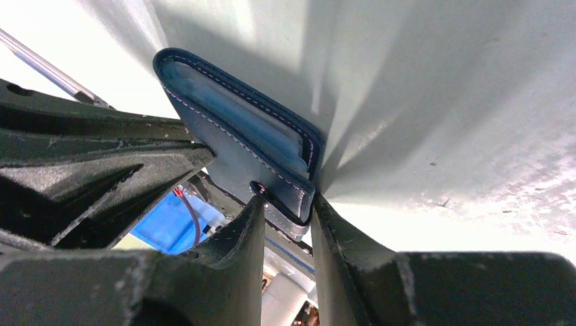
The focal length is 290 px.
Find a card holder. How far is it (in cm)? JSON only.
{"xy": [267, 144], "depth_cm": 10.5}
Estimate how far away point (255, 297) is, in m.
0.09
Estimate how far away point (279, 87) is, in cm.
9.3
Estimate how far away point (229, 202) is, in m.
0.32
